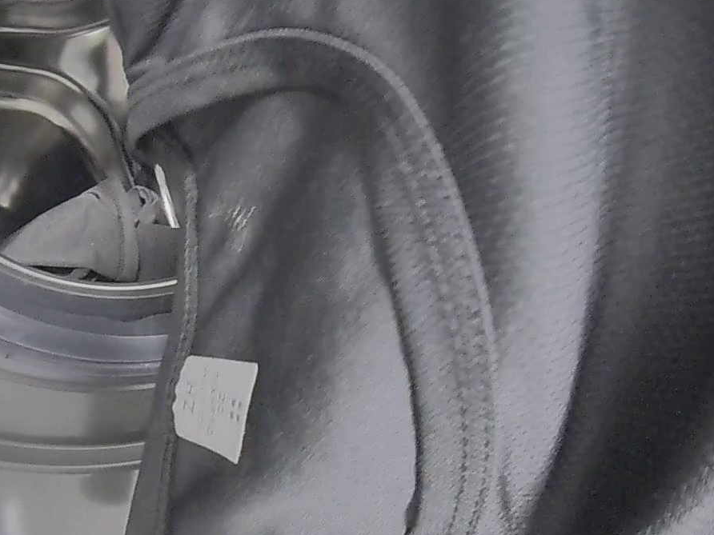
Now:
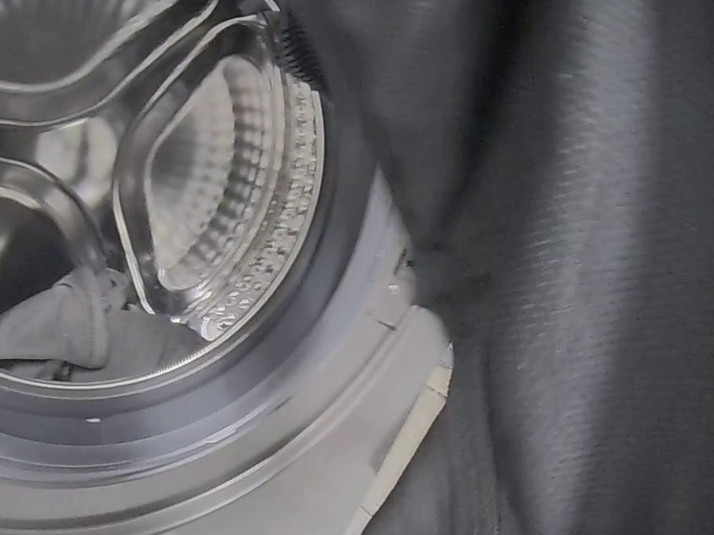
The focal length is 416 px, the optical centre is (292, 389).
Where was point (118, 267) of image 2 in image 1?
[148, 185]
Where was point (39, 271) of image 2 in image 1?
[63, 192]
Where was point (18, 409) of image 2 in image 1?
[39, 306]
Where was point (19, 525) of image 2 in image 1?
[37, 437]
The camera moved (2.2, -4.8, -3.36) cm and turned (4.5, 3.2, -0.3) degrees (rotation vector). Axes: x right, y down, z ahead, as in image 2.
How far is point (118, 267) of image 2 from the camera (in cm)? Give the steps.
Match in image 1: (148, 185)
Lens distortion: too large to triangulate
Depth by eye: about 46.6 cm
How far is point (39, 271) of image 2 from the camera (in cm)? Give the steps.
Match in image 1: (63, 192)
Lens distortion: too large to triangulate
Depth by eye: about 43.0 cm
